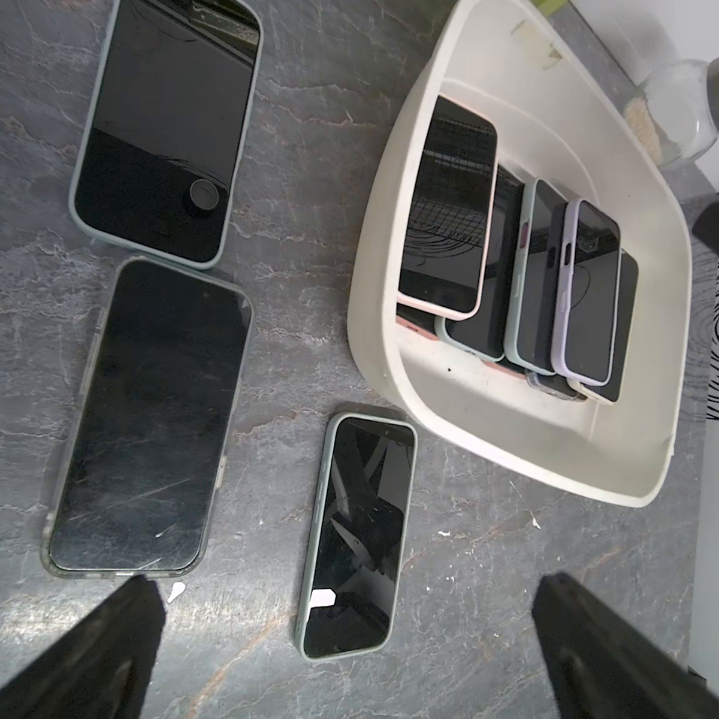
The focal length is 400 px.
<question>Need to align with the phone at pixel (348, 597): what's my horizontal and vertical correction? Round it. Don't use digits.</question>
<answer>Right zero centimetres / down seventeen centimetres</answer>
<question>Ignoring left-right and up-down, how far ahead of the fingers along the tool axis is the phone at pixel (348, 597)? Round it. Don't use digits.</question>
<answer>Eleven centimetres</answer>
